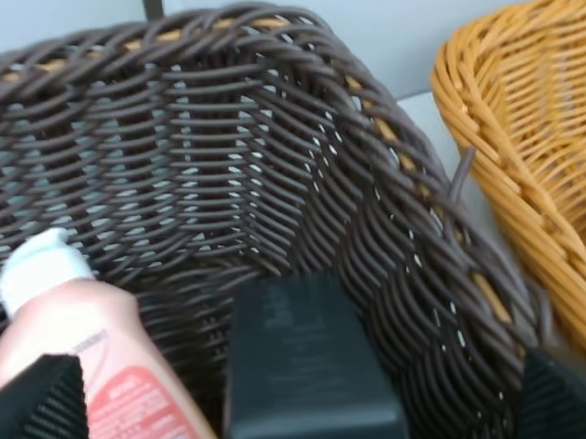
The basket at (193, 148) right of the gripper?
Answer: No.
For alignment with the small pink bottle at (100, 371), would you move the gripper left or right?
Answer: Left.
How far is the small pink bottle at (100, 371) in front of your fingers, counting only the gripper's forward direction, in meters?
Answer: Roughly 0.061 m.
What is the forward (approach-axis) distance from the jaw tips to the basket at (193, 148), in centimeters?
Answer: Roughly 12.1 cm.
